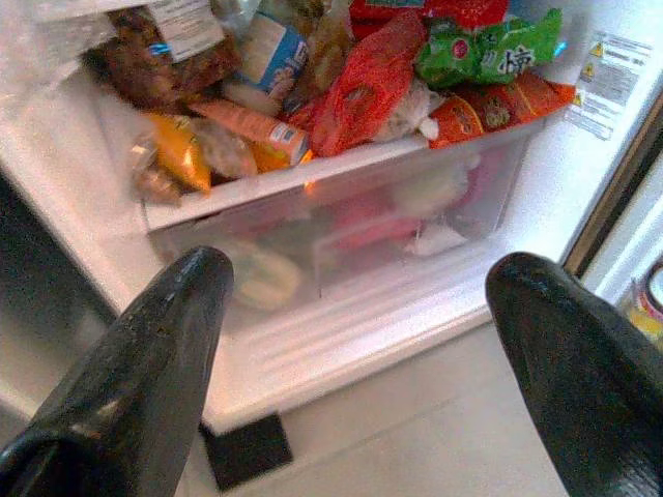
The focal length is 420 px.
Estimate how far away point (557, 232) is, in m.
0.644
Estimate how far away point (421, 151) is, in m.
0.525
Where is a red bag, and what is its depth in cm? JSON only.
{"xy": [363, 97], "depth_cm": 48.3}
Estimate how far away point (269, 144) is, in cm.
48.3
